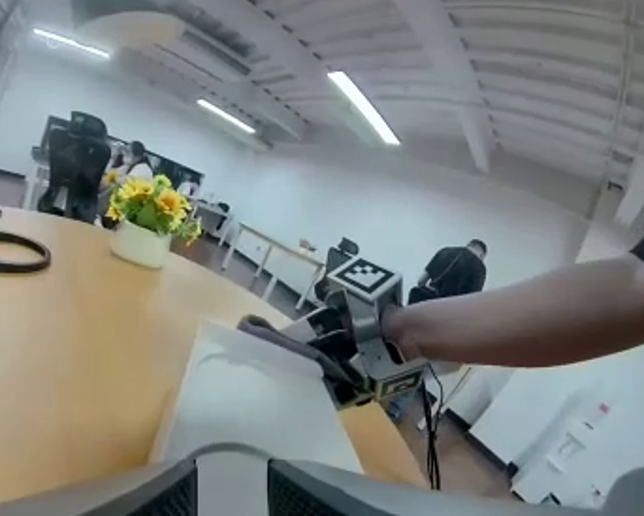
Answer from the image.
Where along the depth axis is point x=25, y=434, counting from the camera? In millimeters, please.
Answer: 98
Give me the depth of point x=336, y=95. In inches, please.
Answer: 144.4
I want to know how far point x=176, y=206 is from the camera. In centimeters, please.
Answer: 53.0
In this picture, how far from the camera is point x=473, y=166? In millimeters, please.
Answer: 3496
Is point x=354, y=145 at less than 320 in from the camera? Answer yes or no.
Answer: Yes
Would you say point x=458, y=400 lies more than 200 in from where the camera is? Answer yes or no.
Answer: No
